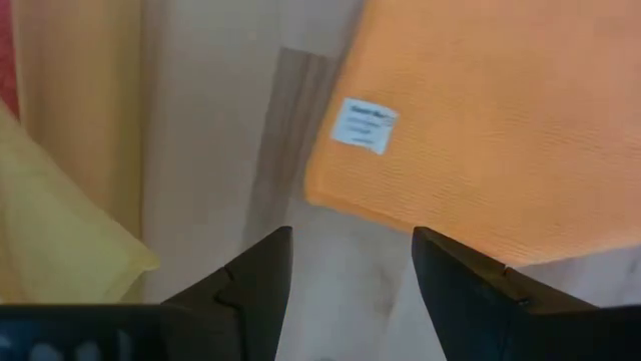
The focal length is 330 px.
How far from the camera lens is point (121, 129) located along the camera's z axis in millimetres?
145

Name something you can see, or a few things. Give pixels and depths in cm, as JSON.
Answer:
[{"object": "small white care label", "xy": [365, 126], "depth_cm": 15.3}]

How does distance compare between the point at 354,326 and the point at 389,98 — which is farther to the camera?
the point at 354,326

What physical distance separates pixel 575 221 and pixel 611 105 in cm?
5.4

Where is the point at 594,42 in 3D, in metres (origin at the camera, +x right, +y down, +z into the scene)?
(0.117, -0.060, 0.138)

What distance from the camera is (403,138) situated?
0.506 feet

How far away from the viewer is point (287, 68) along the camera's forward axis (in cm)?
15.0

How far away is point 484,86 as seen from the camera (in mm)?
147

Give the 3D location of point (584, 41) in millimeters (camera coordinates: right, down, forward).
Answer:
(113, -61, 139)

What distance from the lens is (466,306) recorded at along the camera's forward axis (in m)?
0.074

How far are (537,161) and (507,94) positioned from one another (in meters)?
0.035

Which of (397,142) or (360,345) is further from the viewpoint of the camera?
(360,345)

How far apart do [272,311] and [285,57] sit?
0.367ft

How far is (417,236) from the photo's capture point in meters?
0.102

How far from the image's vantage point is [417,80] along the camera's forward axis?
14.8 centimetres

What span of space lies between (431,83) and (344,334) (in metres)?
0.139

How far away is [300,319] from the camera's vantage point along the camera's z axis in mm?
180
